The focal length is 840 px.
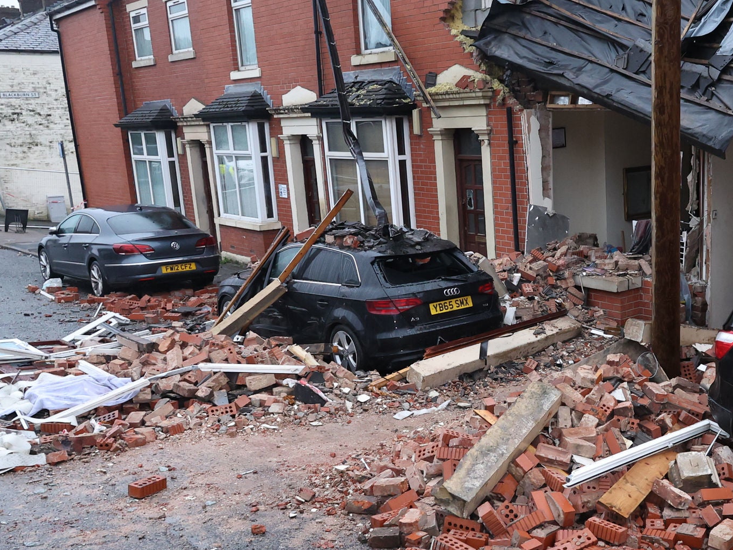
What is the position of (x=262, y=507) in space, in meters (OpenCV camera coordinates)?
(-0.70, 1.70, 6.39)

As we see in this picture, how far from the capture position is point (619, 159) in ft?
42.6

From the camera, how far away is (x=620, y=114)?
12.2 m

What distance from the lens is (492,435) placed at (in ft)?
19.5

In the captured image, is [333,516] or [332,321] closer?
[333,516]

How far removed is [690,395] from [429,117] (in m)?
8.39

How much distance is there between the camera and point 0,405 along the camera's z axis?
9363 millimetres

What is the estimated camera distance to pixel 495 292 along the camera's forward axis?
9.93 metres

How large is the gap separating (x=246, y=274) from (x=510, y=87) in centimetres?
567

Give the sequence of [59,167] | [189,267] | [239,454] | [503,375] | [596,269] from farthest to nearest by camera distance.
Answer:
[59,167] > [189,267] > [596,269] > [503,375] > [239,454]

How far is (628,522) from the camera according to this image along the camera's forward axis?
5.11 meters

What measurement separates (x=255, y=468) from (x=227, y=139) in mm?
14533

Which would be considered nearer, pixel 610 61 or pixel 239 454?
pixel 239 454

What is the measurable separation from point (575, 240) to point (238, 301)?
16.2 feet

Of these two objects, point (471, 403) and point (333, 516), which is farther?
point (471, 403)

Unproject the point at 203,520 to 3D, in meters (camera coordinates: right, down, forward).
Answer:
(-1.08, 1.74, 6.26)

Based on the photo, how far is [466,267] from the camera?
992 centimetres

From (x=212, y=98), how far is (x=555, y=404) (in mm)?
16514

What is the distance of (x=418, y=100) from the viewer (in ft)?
46.4

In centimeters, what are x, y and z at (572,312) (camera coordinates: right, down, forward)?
(262, 47, 1035)

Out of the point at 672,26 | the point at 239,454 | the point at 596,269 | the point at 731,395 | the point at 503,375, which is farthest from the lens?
the point at 596,269

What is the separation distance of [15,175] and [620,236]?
96.6 feet

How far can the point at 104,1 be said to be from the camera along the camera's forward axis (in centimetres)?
2503
